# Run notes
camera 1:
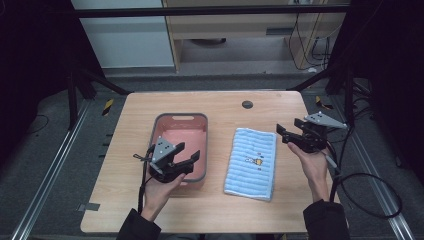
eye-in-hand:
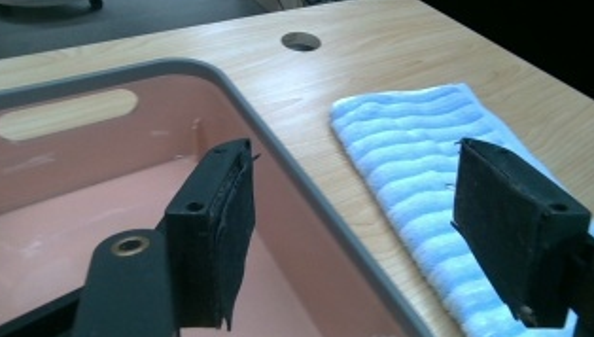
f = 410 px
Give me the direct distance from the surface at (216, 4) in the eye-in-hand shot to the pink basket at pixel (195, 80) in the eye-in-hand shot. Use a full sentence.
Between the surface at (216, 4) in the eye-in-hand shot and the pink basket at pixel (195, 80) in the eye-in-hand shot, the distance is 171.1 centimetres.
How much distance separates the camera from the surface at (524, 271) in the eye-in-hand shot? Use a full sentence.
The surface at (524, 271) in the eye-in-hand shot lies at roughly 7.3 centimetres from the camera.
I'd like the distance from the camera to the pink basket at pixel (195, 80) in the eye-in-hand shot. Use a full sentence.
Along the camera's viewing axis, the pink basket at pixel (195, 80) in the eye-in-hand shot is 29.1 centimetres out.
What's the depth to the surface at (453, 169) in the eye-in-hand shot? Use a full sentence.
The camera sees the surface at (453, 169) in the eye-in-hand shot at a depth of 33.9 centimetres.
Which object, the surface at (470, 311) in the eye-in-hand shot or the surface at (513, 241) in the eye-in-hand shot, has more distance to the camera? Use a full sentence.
Seen from the camera, of the surface at (470, 311) in the eye-in-hand shot and the surface at (513, 241) in the eye-in-hand shot the further one is the surface at (470, 311) in the eye-in-hand shot.
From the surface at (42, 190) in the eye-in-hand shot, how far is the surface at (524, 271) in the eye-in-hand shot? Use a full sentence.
A string stretched from the surface at (42, 190) in the eye-in-hand shot to the surface at (524, 271) in the eye-in-hand shot would measure 30.9 centimetres.
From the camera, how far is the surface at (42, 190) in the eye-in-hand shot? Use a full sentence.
The camera sees the surface at (42, 190) in the eye-in-hand shot at a depth of 29.2 centimetres.
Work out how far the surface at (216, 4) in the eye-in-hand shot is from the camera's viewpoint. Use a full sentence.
From where the picture was taken, the surface at (216, 4) in the eye-in-hand shot is about 183.3 centimetres away.
